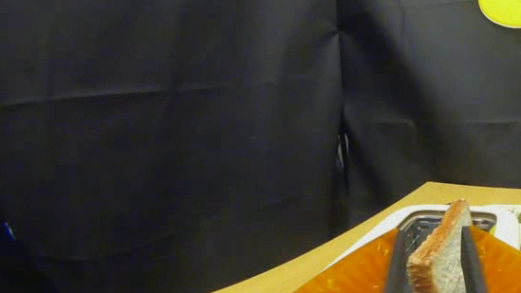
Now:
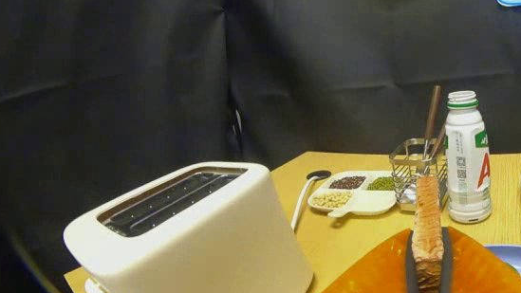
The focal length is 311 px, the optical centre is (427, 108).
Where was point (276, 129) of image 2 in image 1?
[396, 158]
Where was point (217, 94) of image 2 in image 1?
[331, 117]
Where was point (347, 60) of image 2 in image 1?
[481, 93]
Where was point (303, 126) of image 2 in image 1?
[426, 157]
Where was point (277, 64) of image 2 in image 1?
[402, 92]
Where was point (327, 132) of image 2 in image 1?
[455, 164]
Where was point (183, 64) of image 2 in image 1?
[297, 85]
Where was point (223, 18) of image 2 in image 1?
[338, 39]
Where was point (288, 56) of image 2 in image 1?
[416, 85]
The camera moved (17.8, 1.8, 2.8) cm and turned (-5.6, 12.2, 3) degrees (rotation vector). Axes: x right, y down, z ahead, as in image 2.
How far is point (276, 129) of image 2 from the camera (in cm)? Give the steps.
Same point in image 1: (396, 158)
Lens distortion: too large to triangulate
Depth by eye ≈ 89.5 cm
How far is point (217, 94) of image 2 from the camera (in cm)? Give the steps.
Same point in image 1: (331, 117)
Lens distortion: too large to triangulate
Depth by eye ≈ 85.2 cm
